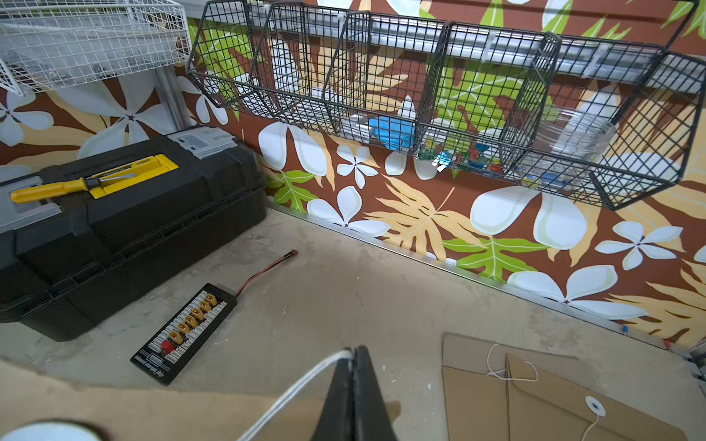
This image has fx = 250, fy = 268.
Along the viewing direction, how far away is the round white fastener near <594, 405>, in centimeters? about 36.8 cm
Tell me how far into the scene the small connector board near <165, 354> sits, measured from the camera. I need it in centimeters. about 37.0 cm
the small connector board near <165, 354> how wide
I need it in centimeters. about 6.8 cm
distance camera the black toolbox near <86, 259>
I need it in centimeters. about 35.4 cm
